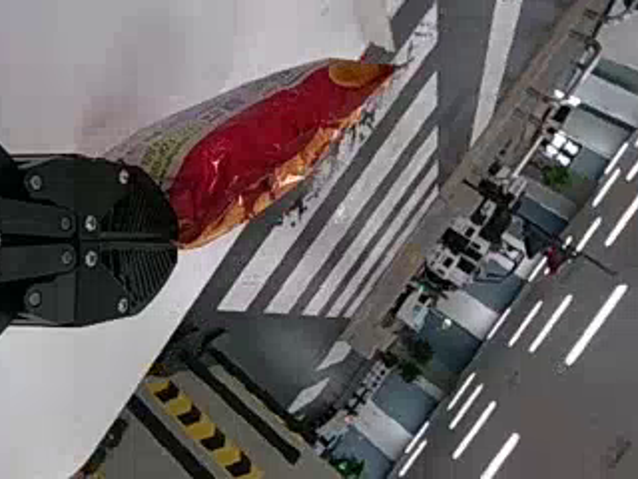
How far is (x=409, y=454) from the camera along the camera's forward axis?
12854mm

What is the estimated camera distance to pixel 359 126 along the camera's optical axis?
2.72m

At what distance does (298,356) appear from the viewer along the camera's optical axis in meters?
5.16

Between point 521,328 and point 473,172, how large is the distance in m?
5.01

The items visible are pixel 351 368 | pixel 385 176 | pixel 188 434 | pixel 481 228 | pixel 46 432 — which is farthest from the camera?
pixel 351 368

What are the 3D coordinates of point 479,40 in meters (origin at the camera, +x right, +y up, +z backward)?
(1.381, 1.714, -3.728)

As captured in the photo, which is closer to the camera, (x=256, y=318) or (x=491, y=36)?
(x=256, y=318)

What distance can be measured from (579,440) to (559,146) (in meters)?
12.27

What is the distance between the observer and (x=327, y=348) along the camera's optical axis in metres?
6.42

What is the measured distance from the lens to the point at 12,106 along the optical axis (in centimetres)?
29.6

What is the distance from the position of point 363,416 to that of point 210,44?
51.670 ft

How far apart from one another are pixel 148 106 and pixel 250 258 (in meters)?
2.19

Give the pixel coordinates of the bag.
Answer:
(272, 150)

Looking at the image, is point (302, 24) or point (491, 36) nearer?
point (302, 24)

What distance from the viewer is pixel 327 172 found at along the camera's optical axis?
273.2 centimetres

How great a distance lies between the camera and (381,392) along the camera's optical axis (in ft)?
48.86

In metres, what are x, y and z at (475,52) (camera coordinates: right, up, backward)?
(1.381, 1.652, -3.826)

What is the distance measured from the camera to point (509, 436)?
5979 millimetres
